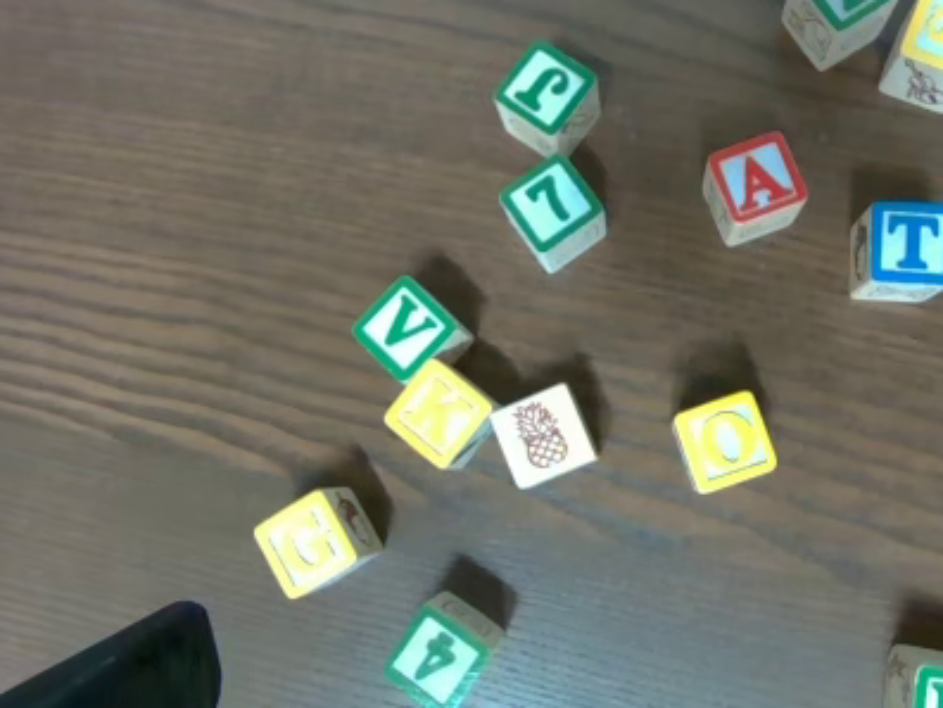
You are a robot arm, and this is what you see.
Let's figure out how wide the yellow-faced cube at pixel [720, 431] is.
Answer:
3.1 cm
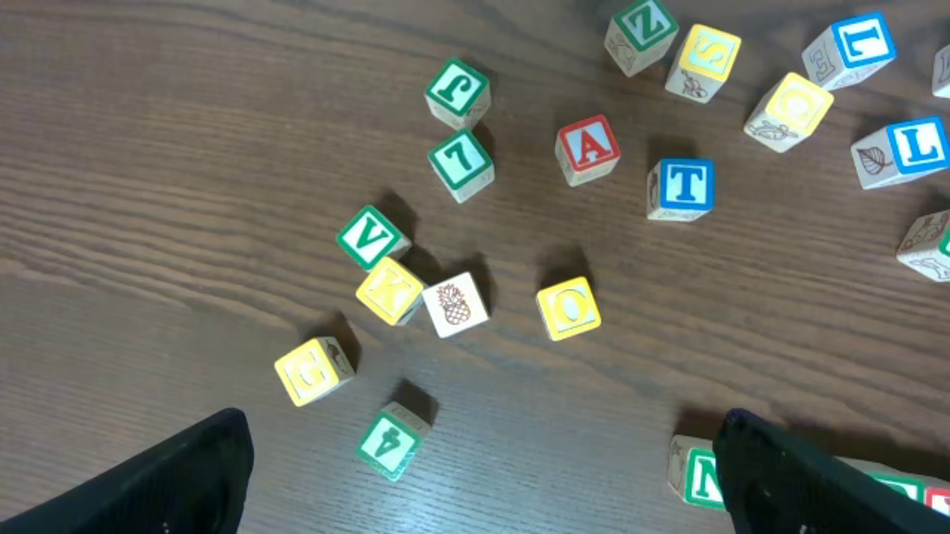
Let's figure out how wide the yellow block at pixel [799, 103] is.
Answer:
3.0 cm
